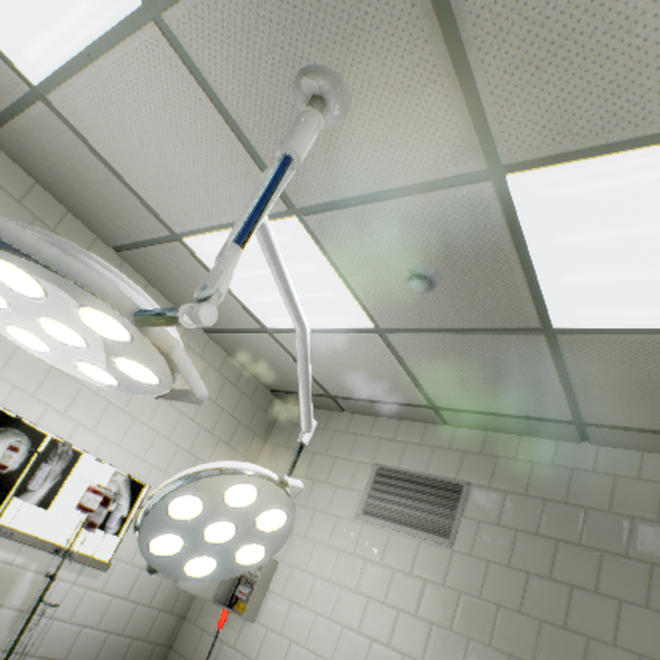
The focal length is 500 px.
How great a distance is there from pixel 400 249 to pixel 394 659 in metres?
2.65

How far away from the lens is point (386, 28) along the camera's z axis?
169 cm

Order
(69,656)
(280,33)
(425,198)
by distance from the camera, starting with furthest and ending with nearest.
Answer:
(69,656), (425,198), (280,33)

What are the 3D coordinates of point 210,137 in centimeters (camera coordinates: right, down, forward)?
(-55, -87, 236)

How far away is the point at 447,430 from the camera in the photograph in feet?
13.2

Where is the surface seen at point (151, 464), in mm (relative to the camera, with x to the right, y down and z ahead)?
(-1453, 1103, 3885)

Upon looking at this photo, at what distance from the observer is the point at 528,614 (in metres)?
2.96

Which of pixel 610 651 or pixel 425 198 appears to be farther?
pixel 610 651

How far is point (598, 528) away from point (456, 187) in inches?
93.0

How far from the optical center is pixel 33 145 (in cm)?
294

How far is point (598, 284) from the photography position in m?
2.23

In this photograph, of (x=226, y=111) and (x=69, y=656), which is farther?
(x=69, y=656)

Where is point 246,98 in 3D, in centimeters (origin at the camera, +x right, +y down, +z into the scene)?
(-34, -92, 211)

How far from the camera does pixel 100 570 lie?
3.51 meters

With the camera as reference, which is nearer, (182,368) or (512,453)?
(182,368)

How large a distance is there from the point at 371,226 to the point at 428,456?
2.21 meters

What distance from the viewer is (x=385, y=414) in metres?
4.34

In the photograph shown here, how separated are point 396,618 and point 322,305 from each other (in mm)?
2206

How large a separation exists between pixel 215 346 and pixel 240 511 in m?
2.74

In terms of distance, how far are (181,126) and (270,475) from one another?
1647mm

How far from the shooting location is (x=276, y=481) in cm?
184

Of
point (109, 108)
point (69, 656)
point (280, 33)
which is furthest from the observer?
point (69, 656)

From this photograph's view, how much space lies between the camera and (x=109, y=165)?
2.85 meters
